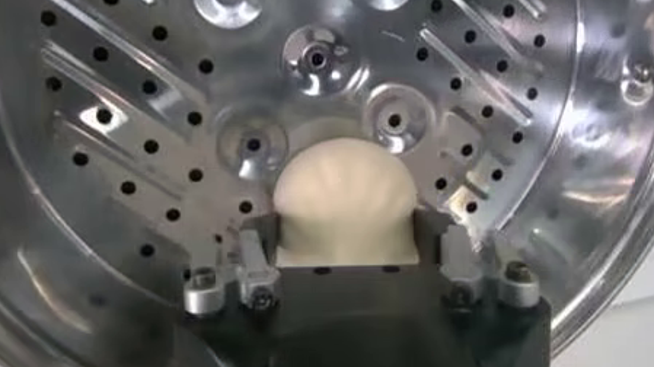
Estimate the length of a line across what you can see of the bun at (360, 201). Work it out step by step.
Actual span: about 6.9 cm
Edge pixels: (274, 204), (417, 200)
Apparent span = sqrt((417 - 274)^2 + (204 - 200)^2) = 143 px
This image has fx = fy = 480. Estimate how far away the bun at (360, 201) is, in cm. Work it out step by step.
Distance = focal length * actual span / apparent span = 480 * 6.9 / 143 = 23.2 cm
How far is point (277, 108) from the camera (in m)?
0.231
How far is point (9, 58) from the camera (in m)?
0.194
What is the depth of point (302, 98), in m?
0.232
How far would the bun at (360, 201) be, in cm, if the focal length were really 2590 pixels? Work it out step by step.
Distance = focal length * actual span / apparent span = 2590 * 6.9 / 143 = 125.0 cm
